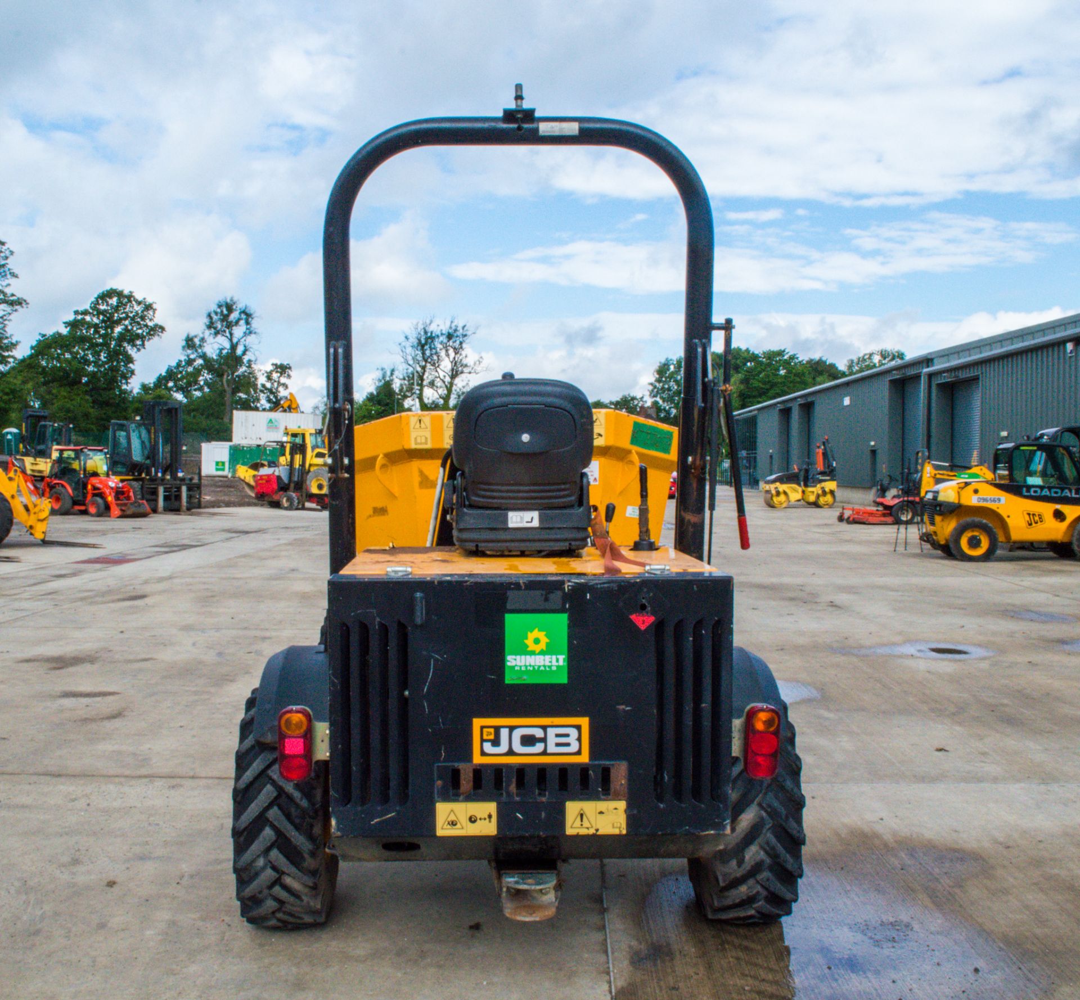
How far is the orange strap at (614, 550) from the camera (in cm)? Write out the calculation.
Endpoints: (592, 512), (643, 569)
Physical size ~ 24.2 cm
Size in pixels = sqrt((643 - 592)**2 + (569 - 512)**2) = 76 px
Focal length ~ 1030 px
Distance = focal length * physical size / size in pixels = 1030 * 24.2 / 76 = 328.0 cm
